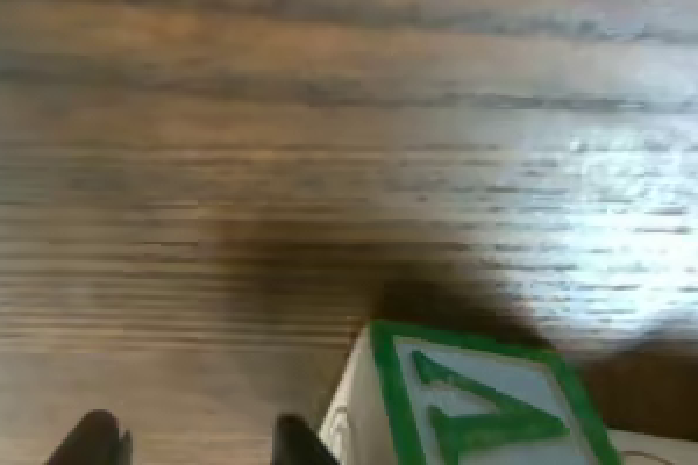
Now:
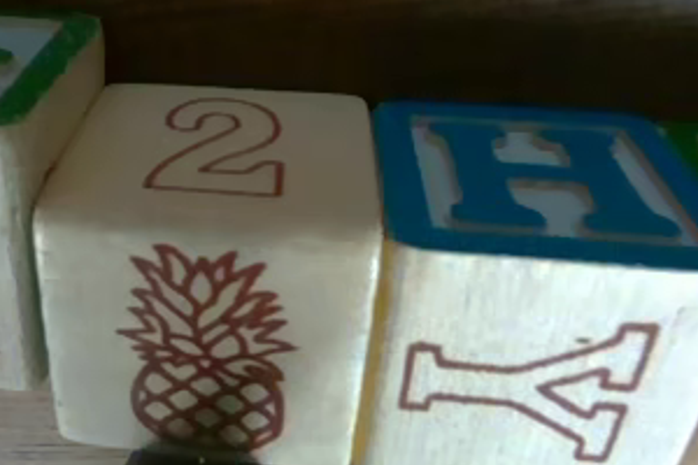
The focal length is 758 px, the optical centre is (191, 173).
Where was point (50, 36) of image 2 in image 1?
[552, 389]
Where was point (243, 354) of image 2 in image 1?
out of view
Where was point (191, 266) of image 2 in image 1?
out of view
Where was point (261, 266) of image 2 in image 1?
out of view
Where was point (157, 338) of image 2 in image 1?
out of view
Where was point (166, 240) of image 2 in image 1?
out of view
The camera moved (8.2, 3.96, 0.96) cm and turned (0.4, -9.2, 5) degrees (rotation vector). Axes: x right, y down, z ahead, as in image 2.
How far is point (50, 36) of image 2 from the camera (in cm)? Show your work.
Same point in image 1: (552, 389)
Lens distortion: small
With the camera's turn undone = (552, 389) rotated by (-0.4, 9.2, -5) degrees = (736, 375)
Parallax in x = 736 − 50 = 686 px
Pixels from centre = 736 − 191 = 545 px
Depth = (focal length × move right − pixels from centre × move ahead) / parallax = (758 × 8.2 − 545 × 0.96) / 686 = (6215.6 − 523.2) / 686 = 5692.4 / 686 = 8.3 cm
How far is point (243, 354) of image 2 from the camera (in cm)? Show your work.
Same point in image 1: out of view, so can't triangulate
Depth by eye ≈ 7.0 cm
